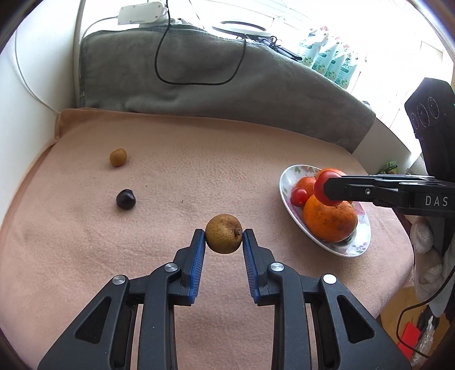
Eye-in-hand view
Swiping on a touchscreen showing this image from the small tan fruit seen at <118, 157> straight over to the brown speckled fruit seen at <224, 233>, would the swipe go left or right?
Right.

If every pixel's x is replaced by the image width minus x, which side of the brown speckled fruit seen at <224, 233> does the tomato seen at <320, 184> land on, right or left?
Left.

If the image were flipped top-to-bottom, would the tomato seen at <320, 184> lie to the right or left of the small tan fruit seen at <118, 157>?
Right.

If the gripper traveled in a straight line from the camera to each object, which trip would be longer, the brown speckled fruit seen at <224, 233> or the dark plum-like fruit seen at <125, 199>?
The dark plum-like fruit.

